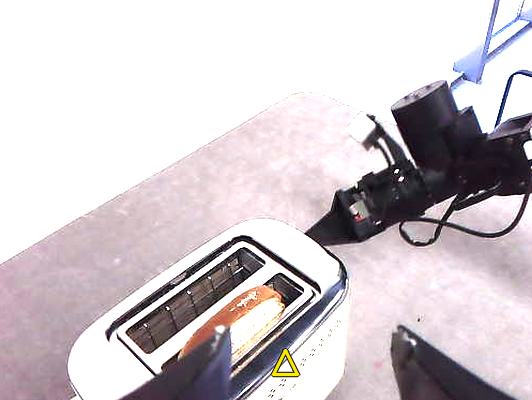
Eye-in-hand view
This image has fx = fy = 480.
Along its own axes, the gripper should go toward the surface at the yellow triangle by two centimetres left and seventeen centimetres down.
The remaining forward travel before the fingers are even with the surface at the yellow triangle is twenty-four centimetres.
